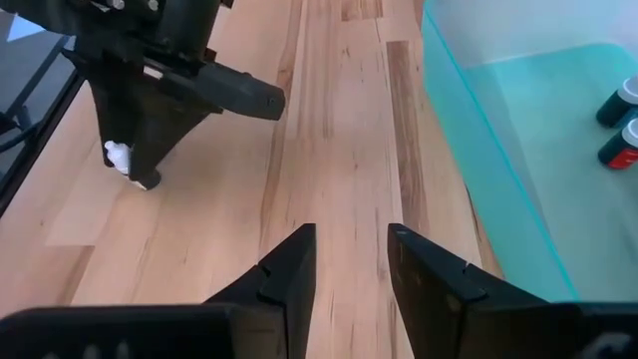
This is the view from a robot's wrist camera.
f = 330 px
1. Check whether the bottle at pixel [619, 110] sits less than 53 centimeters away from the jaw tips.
Yes.
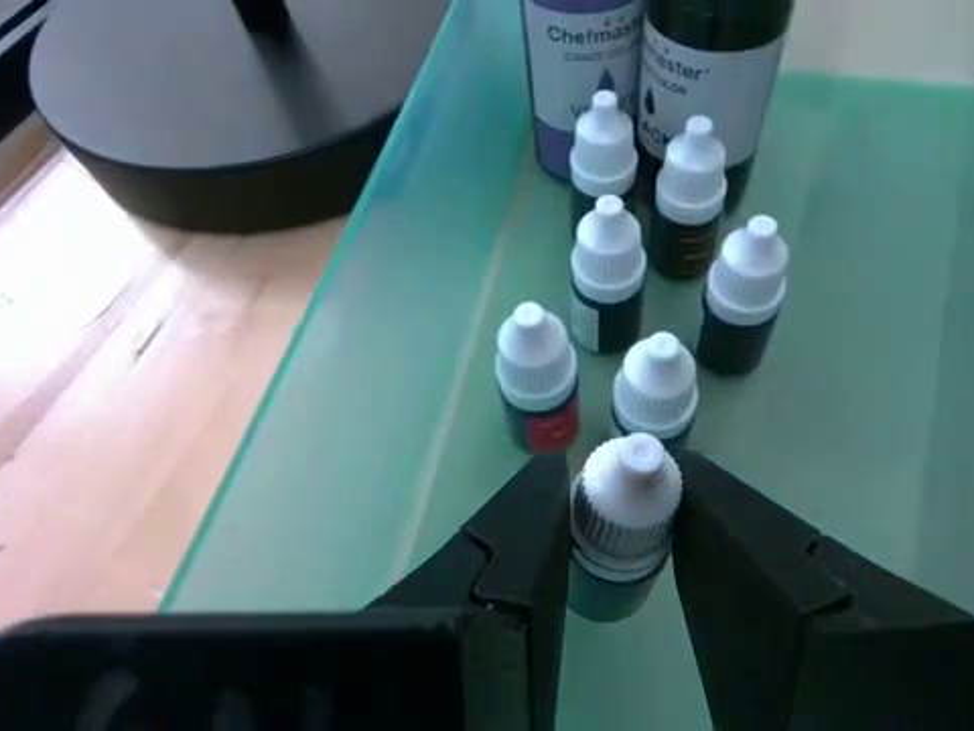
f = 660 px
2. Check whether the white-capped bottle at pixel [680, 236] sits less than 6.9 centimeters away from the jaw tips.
No.
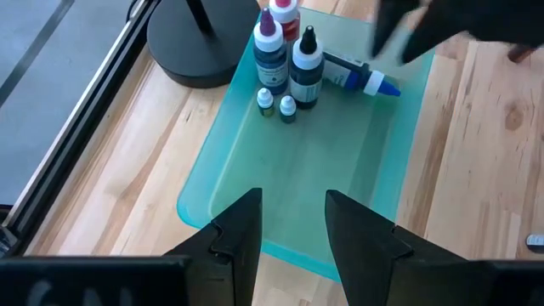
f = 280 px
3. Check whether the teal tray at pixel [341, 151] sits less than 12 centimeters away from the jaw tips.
No.
